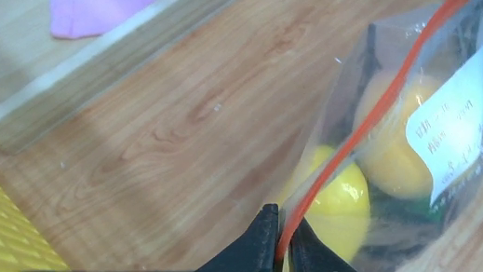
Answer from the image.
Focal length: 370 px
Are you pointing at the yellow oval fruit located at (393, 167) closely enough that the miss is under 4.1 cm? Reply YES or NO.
NO
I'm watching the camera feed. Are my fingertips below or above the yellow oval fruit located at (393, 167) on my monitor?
below
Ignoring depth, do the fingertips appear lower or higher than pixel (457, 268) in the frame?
higher
